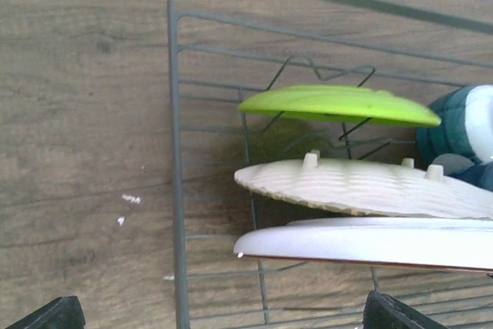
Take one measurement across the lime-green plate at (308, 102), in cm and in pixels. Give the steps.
Real span ≈ 12.2 cm
Edges: (249, 98), (430, 109)
Span in pixels = sqrt((430 - 249)^2 + (109 - 98)^2) = 181 px
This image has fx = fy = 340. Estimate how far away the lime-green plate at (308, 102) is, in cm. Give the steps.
Distance from the camera = focal length * real span / span in pixels = 340 * 12.2 / 181 = 22.9 cm
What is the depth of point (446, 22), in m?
0.46
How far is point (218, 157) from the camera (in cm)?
30.7
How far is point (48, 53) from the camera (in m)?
0.29
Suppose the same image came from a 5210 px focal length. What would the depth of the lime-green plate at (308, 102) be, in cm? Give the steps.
Distance from the camera = focal length * real span / span in pixels = 5210 * 12.2 / 181 = 351.2 cm
